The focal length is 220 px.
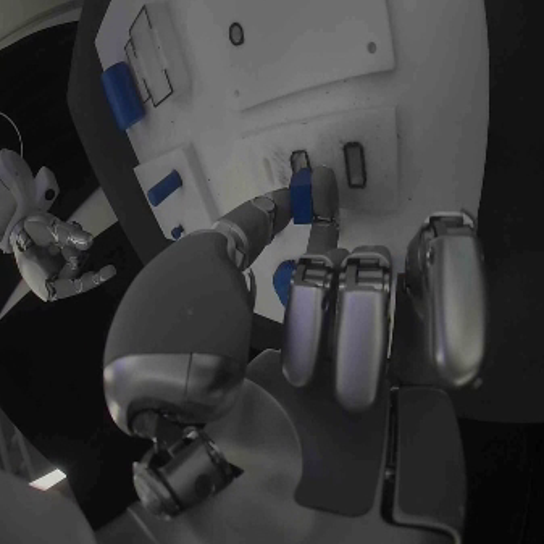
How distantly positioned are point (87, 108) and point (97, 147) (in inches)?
3.36

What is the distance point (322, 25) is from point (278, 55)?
3.0 centimetres

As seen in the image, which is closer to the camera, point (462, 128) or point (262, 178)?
point (462, 128)

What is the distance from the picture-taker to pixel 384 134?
9.9 centimetres

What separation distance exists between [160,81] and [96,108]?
0.30 m

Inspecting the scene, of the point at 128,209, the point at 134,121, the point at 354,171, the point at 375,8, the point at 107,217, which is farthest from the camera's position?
the point at 107,217

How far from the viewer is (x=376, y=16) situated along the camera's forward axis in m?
0.07

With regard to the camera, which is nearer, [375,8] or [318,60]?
[375,8]

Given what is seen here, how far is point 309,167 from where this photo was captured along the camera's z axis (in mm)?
137

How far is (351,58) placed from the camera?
8.4 centimetres

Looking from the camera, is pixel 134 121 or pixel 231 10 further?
pixel 134 121

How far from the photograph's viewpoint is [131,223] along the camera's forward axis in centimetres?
50.9

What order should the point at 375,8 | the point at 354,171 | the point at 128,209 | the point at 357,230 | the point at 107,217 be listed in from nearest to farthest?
the point at 375,8 < the point at 354,171 < the point at 357,230 < the point at 128,209 < the point at 107,217

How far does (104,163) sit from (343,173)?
56.8 centimetres

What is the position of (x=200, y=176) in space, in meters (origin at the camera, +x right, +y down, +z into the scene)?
(-0.075, -0.078, 0.215)

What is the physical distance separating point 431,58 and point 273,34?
86 mm

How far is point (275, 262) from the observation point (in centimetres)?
23.5

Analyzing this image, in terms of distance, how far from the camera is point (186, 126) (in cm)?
18.9

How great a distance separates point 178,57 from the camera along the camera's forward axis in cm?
13.7

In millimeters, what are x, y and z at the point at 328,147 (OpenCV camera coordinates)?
(34, -59, 122)

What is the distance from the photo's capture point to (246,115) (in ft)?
0.48

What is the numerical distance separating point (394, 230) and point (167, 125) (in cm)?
23.6

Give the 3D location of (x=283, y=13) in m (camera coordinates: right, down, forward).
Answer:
(0.006, -0.108, 0.083)
